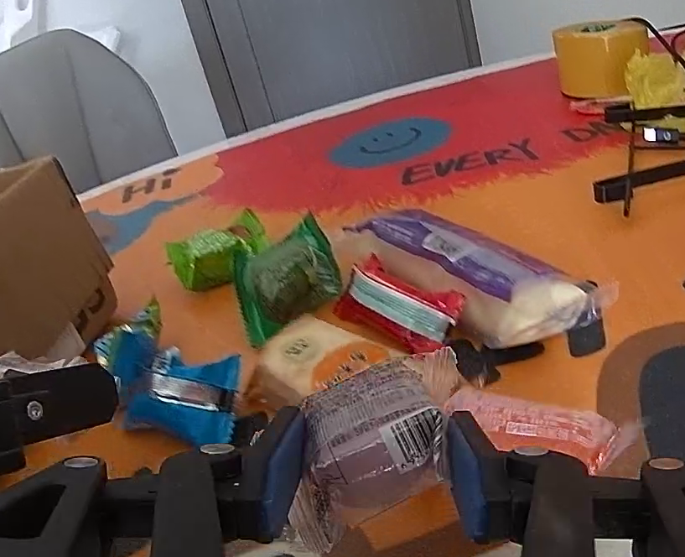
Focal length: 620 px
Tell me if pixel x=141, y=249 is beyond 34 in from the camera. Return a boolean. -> False
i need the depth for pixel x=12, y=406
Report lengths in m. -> Approx. 0.121 m
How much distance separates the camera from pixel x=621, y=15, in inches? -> Approx. 41.2 in
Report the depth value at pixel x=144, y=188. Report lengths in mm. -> Approx. 540 mm
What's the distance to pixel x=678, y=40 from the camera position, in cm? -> Approx. 54.1 cm
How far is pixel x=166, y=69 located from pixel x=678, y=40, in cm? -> Approx. 165.3 cm
